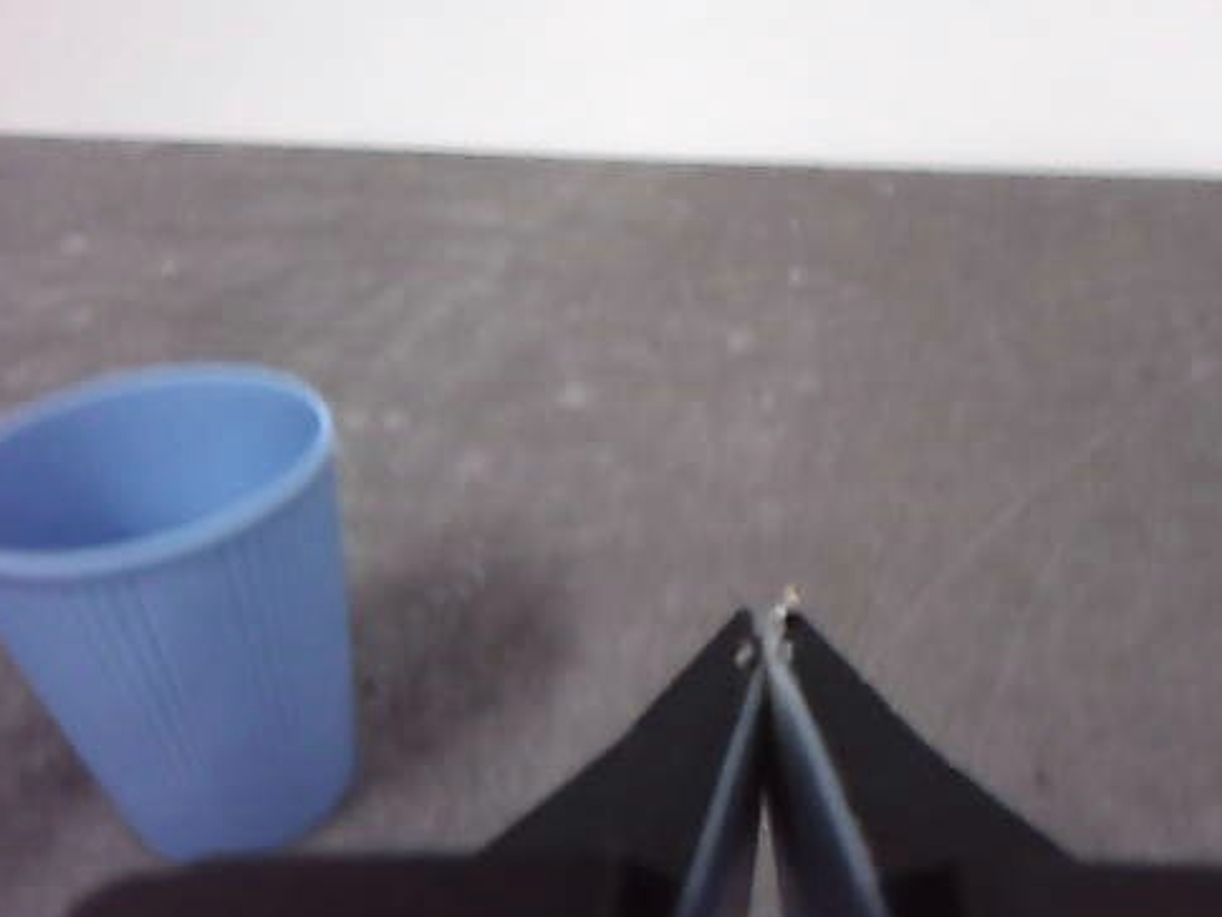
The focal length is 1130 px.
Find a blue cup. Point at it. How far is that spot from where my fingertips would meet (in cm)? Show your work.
Where the fingertips would meet: at (766, 638), depth ≈ 13.4 cm
Blue cup: at (109, 599), depth ≈ 22.9 cm
Forward = object depth - fingertip depth = 22.9 - 13.4 = 9.5 cm
Right of the fingertips ≈ -13.1 cm
Down from the fingertips ≈ 1.0 cm
Distance = √(forward² + right² + down²) = √(9.5² + (-13.1)² + 1.0²) = 16.2 cm
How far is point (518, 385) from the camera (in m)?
0.499
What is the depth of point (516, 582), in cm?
38.2
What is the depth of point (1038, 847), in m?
0.083
